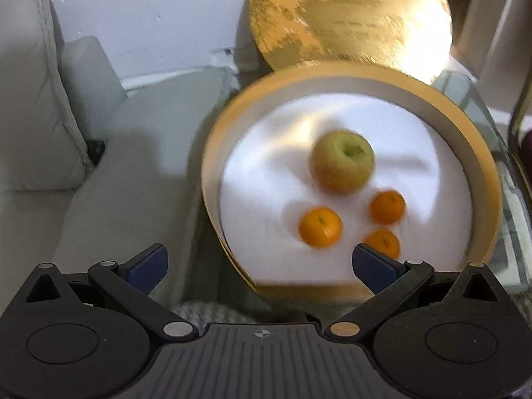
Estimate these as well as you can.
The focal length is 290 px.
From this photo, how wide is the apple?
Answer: 7.4 centimetres or so.
